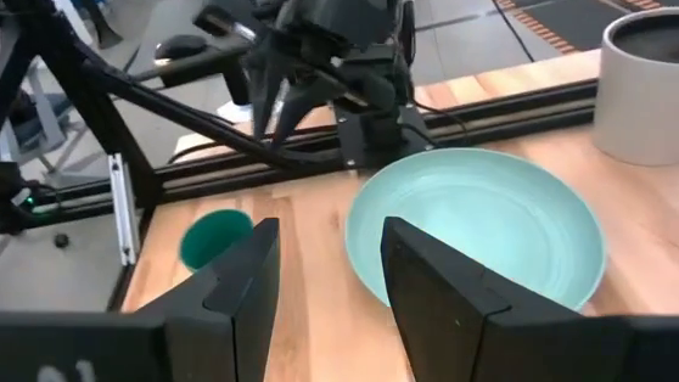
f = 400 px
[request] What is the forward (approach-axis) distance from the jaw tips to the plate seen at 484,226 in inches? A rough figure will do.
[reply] About 12 inches
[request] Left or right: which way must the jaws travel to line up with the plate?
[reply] Right
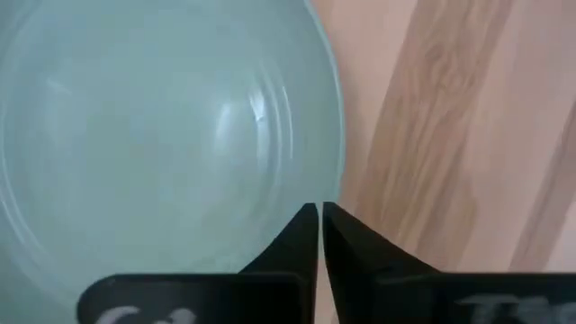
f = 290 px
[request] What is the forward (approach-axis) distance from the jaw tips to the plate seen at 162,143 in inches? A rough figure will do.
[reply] About 3 inches
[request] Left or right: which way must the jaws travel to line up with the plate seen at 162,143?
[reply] Left
